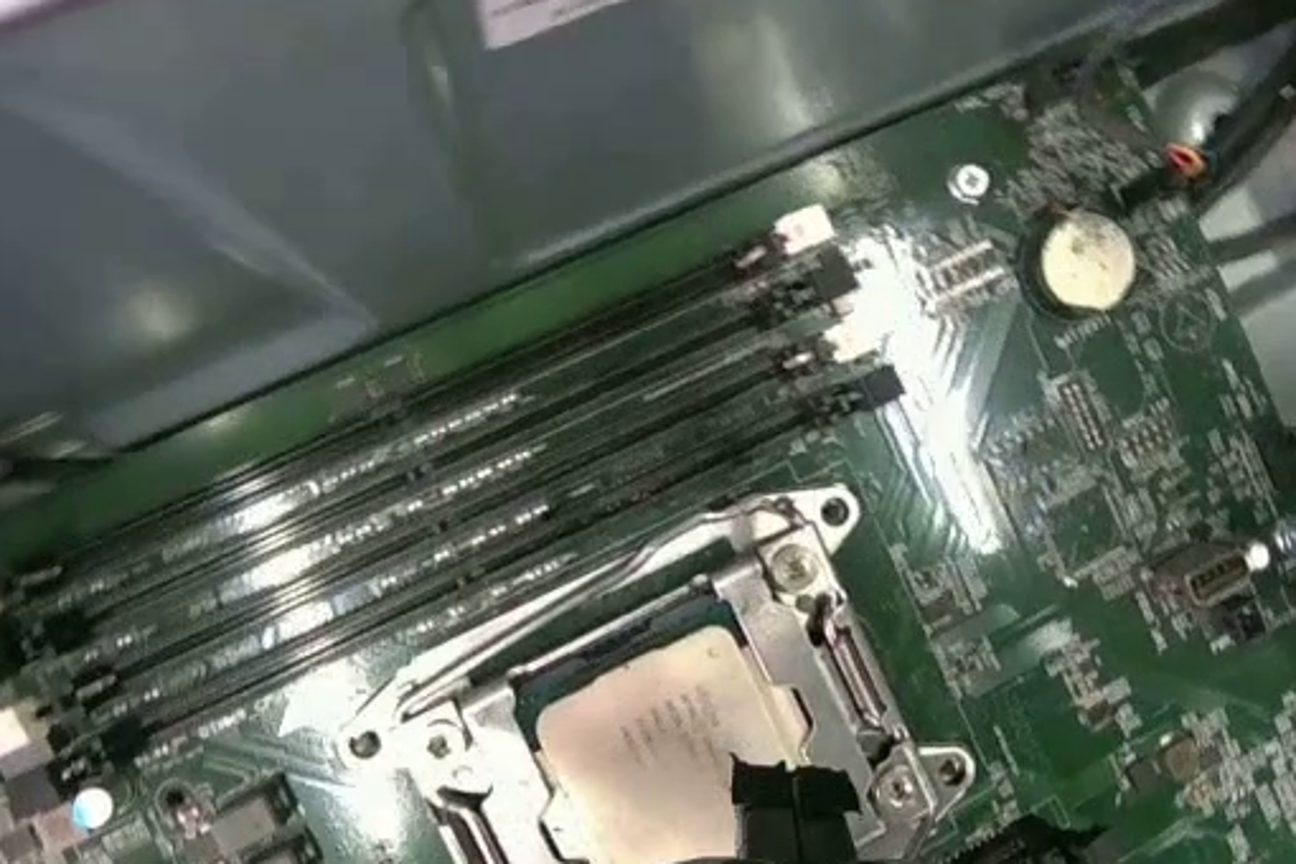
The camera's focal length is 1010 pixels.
To help someone find the coin battery located at x=1086, y=257, should I tell them to look left of the cpu located at x=771, y=781 in the image? -> No
If the cpu located at x=771, y=781 should be pushed toward the coin battery located at x=1086, y=257, do the fingers go on its right or left side in the camera image? -> Left
